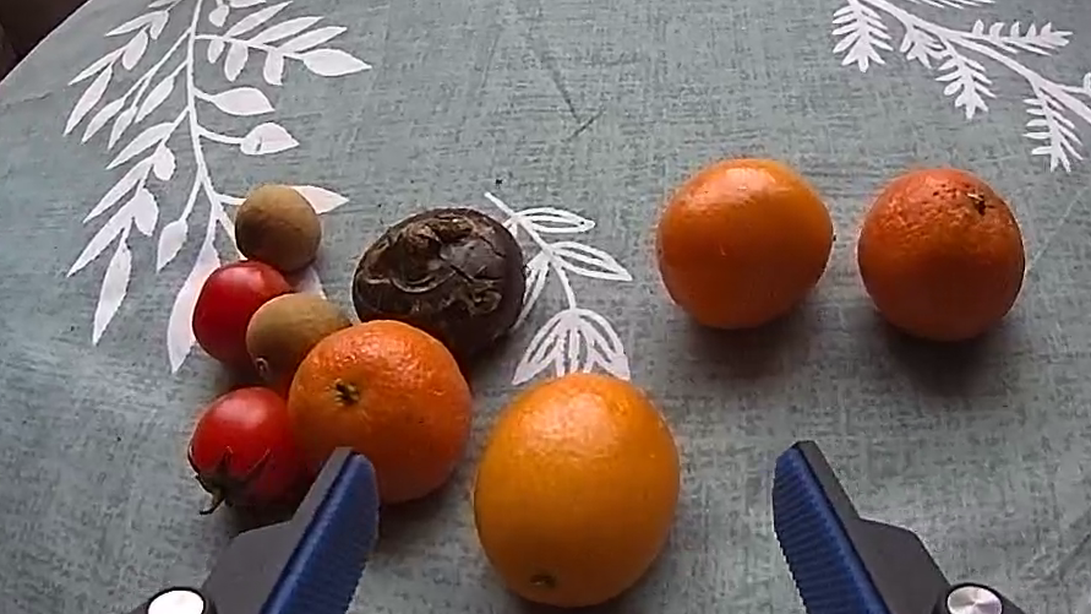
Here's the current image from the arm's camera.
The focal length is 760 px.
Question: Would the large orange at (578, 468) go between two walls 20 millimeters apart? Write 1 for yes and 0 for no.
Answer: 0

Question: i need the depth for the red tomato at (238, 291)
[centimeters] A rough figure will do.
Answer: 19 centimeters

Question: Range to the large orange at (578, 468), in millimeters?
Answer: 123 millimeters

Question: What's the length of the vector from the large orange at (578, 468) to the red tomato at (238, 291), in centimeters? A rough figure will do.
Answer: 11 centimeters

